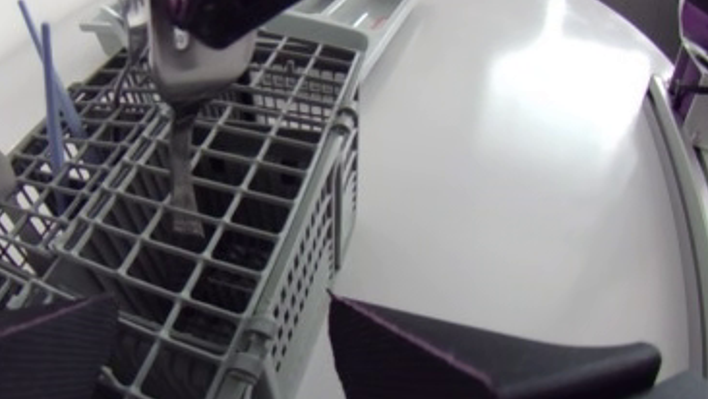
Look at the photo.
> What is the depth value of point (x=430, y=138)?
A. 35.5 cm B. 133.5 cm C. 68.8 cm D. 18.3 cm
A
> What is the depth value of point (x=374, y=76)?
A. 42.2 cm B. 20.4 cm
A
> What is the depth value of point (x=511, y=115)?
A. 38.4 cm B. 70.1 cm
A
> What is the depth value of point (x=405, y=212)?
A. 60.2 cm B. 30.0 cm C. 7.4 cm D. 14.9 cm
B
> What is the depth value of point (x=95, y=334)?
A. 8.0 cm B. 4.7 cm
A
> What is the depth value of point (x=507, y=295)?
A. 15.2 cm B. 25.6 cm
B
